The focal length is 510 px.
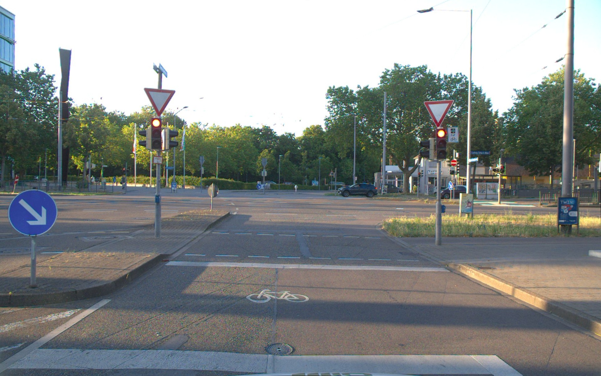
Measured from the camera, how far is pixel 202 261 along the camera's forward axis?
403 inches

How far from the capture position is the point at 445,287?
809 centimetres

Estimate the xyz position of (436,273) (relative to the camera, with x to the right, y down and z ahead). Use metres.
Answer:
(2.44, 1.58, 9.44)

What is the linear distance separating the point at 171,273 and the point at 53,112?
7192 centimetres

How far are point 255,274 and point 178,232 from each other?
6.88 m

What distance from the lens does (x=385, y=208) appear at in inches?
1180

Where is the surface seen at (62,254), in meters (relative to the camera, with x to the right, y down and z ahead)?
(-4.78, 1.30, 9.93)

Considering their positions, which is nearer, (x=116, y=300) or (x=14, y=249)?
(x=116, y=300)

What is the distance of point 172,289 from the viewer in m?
7.49

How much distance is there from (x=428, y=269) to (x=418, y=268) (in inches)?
9.6

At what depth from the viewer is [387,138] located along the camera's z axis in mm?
73695

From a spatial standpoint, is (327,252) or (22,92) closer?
(327,252)

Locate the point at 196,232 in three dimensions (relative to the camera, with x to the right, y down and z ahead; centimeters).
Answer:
(-331, 138, 1536)

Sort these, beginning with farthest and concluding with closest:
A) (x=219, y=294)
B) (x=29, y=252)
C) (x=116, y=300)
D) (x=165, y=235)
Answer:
1. (x=165, y=235)
2. (x=29, y=252)
3. (x=219, y=294)
4. (x=116, y=300)

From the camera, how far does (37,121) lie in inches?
2719

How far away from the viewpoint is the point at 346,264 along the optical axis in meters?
10.3

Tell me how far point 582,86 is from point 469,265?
234 feet

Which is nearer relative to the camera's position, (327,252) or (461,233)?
(327,252)

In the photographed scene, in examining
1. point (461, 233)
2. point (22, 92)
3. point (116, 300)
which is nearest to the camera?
point (116, 300)

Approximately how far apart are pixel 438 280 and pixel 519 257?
333 centimetres

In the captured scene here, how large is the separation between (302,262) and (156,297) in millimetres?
4162

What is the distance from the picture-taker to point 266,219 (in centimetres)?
2161

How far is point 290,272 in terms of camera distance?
923 cm
